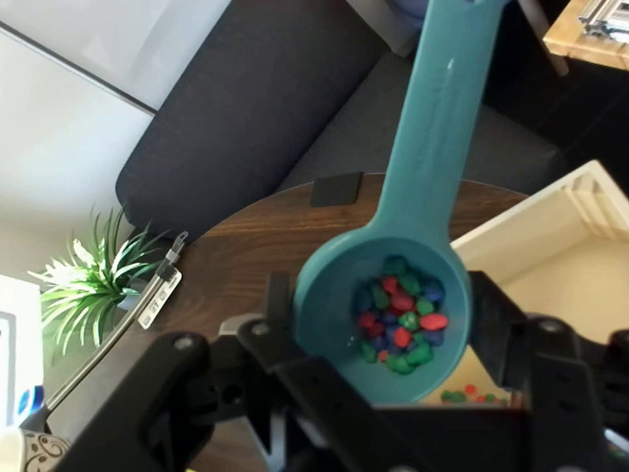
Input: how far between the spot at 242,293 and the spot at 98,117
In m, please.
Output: around 1.54 m
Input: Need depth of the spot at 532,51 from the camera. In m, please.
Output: around 1.67 m
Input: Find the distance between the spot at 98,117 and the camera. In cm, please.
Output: around 173 cm
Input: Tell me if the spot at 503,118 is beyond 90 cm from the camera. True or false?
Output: true
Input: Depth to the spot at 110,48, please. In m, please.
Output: around 1.61 m
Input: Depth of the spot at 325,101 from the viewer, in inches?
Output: around 63 in
